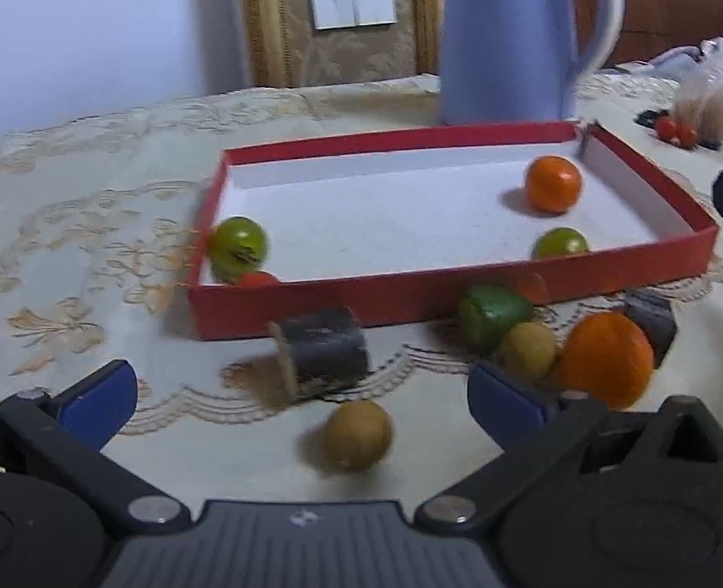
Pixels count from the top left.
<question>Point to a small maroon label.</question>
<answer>Not in this picture.</answer>
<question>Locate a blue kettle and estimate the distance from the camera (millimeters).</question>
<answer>column 512, row 16, 402 millimetres</answer>
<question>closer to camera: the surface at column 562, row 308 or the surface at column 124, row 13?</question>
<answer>surface at column 562, row 308</answer>
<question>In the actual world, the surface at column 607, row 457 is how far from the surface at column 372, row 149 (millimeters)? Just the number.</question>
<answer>338</answer>
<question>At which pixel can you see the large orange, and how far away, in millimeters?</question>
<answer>column 606, row 366, 183 millimetres</answer>
